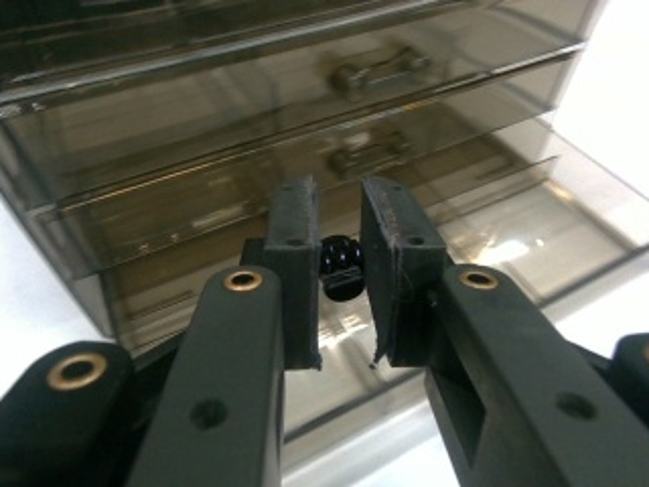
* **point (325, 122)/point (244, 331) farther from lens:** point (325, 122)
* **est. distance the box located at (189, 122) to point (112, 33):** 0.11 metres
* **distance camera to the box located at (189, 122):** 0.13 metres
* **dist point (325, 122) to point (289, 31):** 0.03 metres
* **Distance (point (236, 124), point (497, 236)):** 0.14 metres
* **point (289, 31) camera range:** 0.13 metres
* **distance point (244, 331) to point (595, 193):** 0.23 metres
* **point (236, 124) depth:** 0.14 metres
